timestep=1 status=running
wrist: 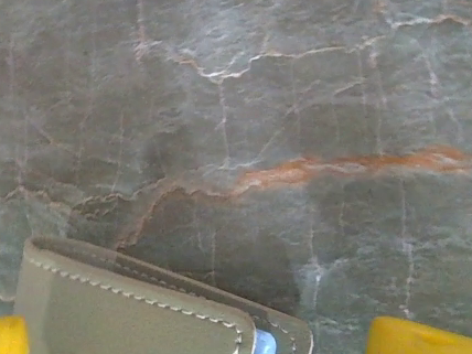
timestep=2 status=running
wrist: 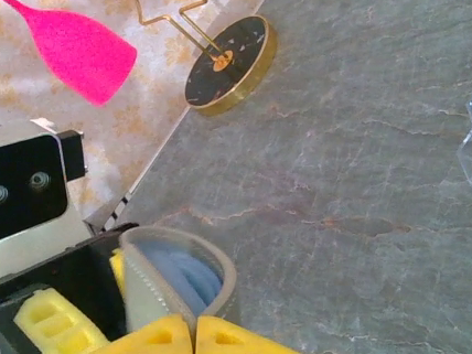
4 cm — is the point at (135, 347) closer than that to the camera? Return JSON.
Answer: {"result": false}
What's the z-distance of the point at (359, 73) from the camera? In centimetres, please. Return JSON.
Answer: {"result_cm": 43.5}
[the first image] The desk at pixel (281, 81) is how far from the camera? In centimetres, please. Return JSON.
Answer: {"result_cm": 11.2}
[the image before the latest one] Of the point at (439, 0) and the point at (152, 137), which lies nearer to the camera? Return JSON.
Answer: {"result": "point at (439, 0)"}
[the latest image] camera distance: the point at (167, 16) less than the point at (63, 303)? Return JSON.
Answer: {"result": false}
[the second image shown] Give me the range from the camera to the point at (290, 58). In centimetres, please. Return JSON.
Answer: {"result_cm": 52.6}
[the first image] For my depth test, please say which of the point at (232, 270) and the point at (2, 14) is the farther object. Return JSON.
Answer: {"result": "point at (2, 14)"}
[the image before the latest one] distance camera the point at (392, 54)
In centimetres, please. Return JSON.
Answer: {"result_cm": 10.4}
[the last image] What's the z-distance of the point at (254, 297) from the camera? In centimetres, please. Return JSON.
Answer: {"result_cm": 38.4}
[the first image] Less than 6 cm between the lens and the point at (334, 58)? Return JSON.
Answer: {"result": false}
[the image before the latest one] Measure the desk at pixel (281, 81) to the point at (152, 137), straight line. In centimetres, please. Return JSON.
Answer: {"result_cm": 3.9}
